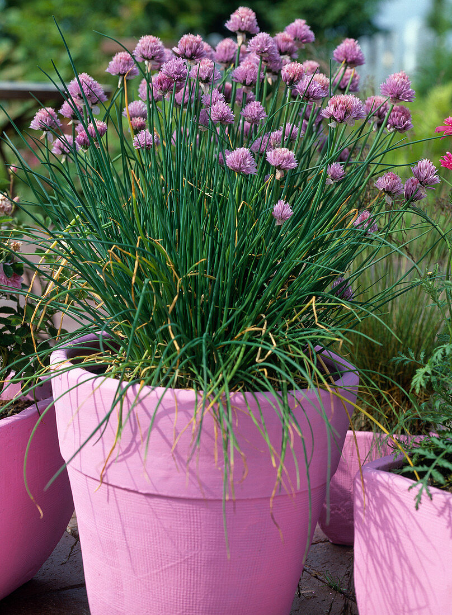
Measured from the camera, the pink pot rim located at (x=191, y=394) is 71 cm away.
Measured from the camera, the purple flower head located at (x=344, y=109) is 76 cm away.
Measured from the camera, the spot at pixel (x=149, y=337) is 78 cm away.
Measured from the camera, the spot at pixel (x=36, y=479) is 85 cm away.
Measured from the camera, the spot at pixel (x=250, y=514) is 73 cm away.
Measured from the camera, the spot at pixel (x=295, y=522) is 76 cm away.
